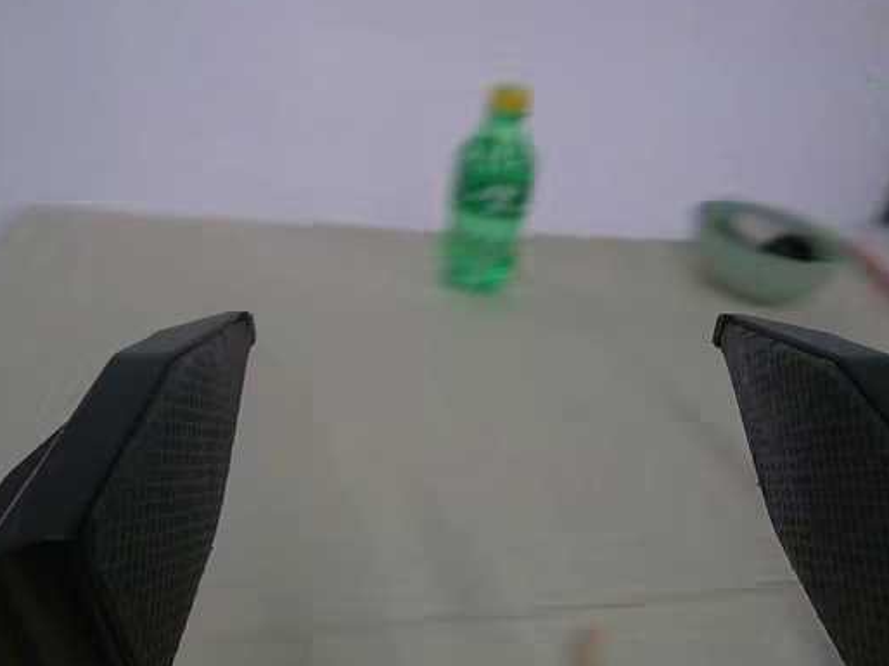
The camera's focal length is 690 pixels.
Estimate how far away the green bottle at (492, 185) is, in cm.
52.6
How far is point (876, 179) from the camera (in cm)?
79.0
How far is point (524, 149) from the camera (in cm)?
51.4
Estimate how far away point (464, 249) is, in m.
0.544
